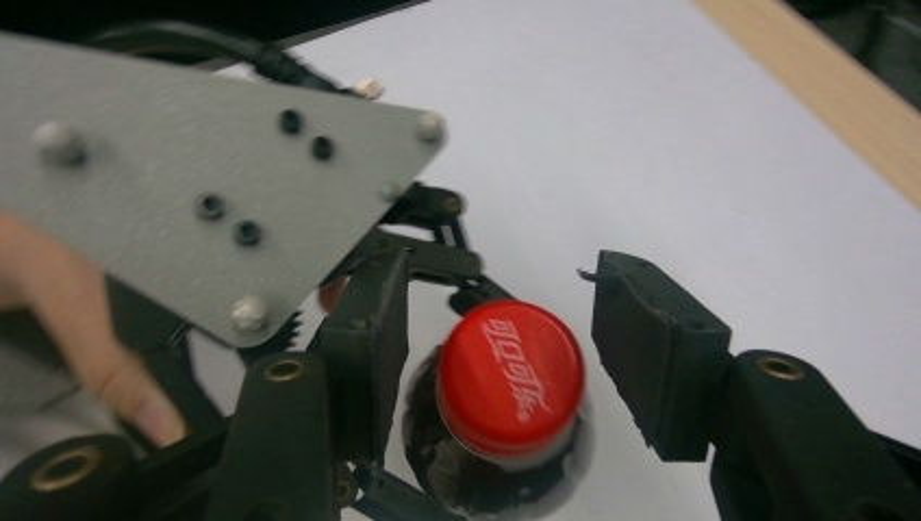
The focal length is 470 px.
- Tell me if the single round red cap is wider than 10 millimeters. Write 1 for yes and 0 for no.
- 1
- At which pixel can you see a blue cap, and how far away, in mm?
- I'd need a view that shows the blue cap, and this one doesn't.
